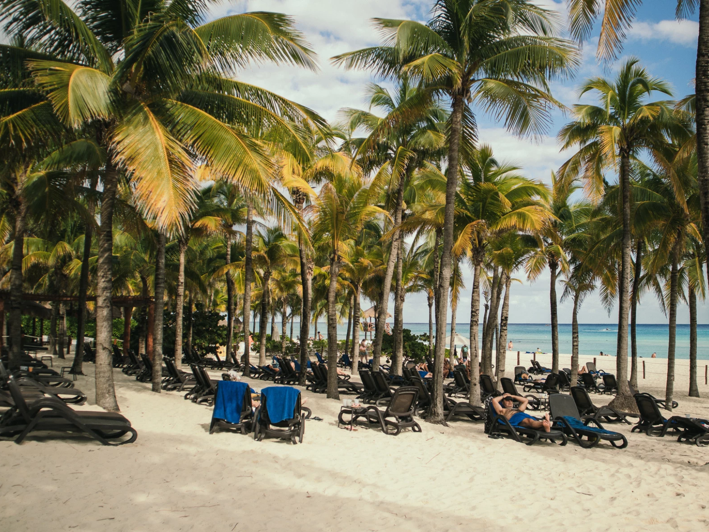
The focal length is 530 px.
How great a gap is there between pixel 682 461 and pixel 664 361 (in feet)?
166

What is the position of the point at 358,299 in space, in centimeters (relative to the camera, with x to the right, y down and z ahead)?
(27, 180, 2903)

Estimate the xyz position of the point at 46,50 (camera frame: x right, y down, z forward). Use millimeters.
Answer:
(-5330, -3745, 9670)

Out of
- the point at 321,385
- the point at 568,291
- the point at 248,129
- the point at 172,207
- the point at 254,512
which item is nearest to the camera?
the point at 254,512

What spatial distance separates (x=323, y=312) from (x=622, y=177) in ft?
103

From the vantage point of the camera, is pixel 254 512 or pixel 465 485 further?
pixel 465 485

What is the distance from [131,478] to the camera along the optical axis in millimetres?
5964

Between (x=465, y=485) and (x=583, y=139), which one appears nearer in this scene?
(x=465, y=485)

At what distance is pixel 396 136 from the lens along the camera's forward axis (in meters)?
17.1

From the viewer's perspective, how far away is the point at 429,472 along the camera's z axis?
7125 mm

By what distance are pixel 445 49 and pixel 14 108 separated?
26.8ft

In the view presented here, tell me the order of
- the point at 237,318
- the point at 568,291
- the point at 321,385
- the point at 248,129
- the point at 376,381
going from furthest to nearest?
the point at 237,318 → the point at 568,291 → the point at 321,385 → the point at 376,381 → the point at 248,129

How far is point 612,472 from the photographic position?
24.0 feet

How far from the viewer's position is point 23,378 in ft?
33.2

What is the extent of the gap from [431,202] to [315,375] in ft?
29.6

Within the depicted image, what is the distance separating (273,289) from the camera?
36.3m

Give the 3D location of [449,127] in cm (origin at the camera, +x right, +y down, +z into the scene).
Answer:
(248, -360, 1367)

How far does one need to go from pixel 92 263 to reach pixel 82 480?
1864 centimetres

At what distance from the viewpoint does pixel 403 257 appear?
1049 inches

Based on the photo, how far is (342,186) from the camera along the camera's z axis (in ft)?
45.5

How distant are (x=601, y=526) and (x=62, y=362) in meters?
19.2

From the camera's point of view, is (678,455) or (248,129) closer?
(678,455)

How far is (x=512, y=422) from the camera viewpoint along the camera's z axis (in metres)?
9.70
